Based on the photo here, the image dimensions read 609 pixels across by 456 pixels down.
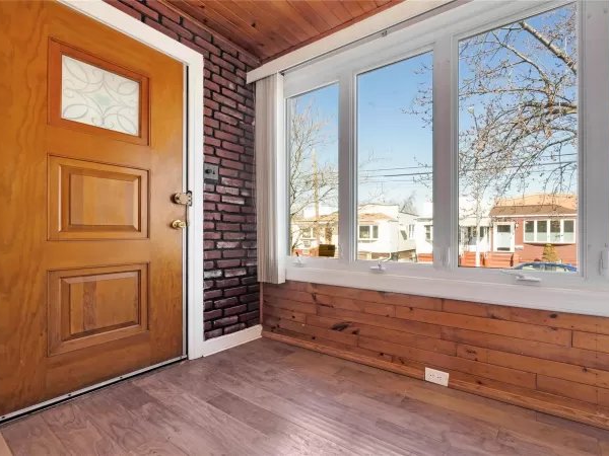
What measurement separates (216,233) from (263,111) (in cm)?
104

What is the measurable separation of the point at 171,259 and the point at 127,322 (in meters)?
0.44

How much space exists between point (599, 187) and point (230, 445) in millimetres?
2018

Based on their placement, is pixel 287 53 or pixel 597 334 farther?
pixel 287 53

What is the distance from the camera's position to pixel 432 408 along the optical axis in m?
1.59

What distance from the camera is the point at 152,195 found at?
2.06 m

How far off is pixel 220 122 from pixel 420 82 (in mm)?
1454

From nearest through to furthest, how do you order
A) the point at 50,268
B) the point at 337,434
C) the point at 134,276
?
the point at 337,434 < the point at 50,268 < the point at 134,276

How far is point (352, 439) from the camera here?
1.38 meters

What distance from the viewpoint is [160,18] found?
2.12 meters

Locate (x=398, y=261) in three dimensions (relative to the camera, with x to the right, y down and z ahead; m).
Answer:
(0.62, 0.22, 2.07)

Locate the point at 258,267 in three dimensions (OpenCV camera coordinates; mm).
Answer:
(-374, 323, 2675)

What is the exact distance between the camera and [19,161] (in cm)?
159

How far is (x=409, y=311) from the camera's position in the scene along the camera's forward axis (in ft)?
6.54

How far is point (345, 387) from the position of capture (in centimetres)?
183

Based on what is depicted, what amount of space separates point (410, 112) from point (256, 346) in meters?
2.02

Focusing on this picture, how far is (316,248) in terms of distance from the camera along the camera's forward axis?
8.23ft

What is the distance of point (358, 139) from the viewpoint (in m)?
2.28

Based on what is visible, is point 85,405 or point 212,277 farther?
point 212,277

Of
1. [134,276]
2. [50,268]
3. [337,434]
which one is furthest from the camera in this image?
[134,276]

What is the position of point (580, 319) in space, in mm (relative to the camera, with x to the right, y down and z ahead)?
(1324, 441, 1482)

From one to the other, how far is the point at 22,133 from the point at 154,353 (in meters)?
1.39
